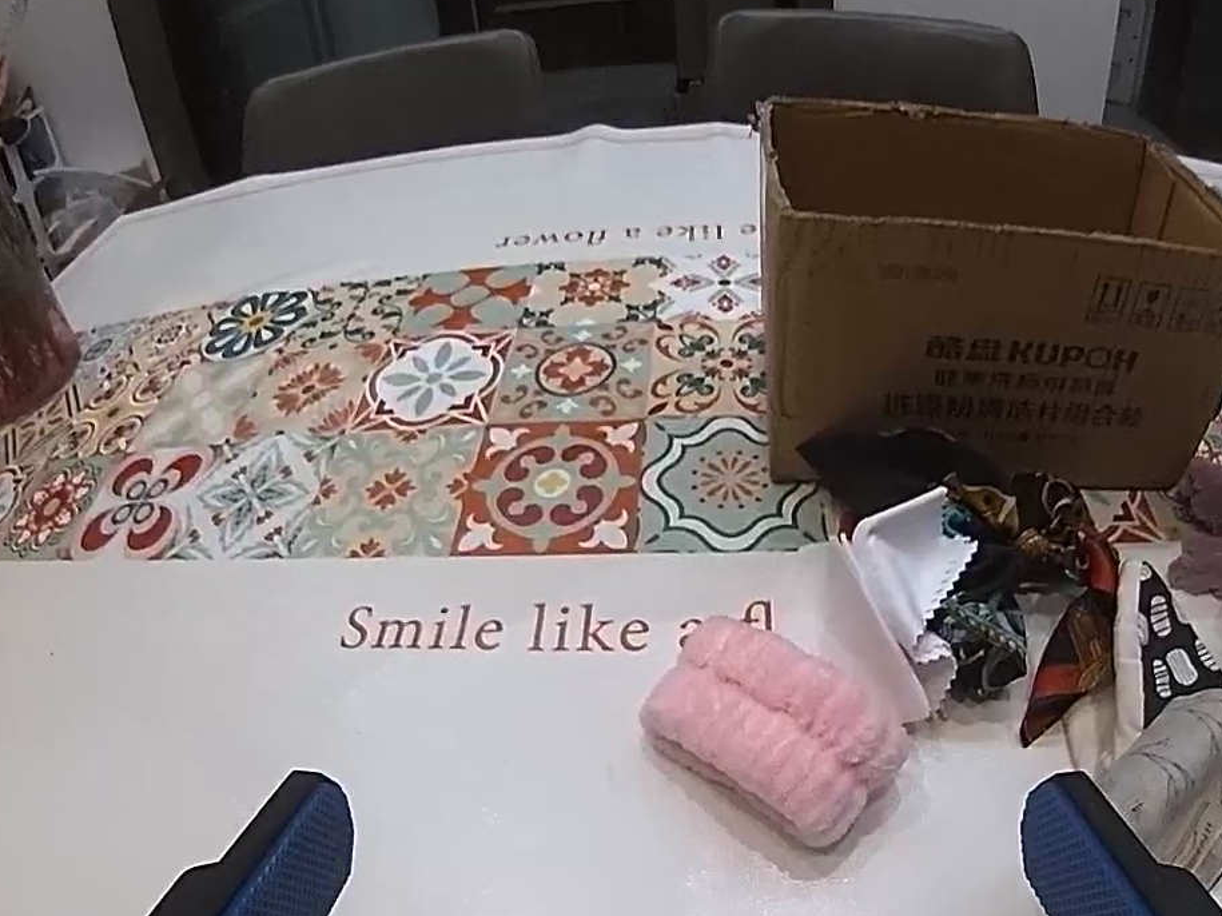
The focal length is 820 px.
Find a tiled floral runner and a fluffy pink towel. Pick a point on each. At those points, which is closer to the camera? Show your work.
Tiled floral runner: pixel (498, 406), depth ≈ 48.1 cm
Fluffy pink towel: pixel (759, 713), depth ≈ 29.0 cm
Compare the depths: 29.0 < 48.1
Answer: fluffy pink towel
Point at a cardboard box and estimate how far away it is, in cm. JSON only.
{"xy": [1026, 286], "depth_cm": 31.6}
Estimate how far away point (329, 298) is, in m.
0.592
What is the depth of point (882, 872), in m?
0.285
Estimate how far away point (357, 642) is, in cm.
36.7
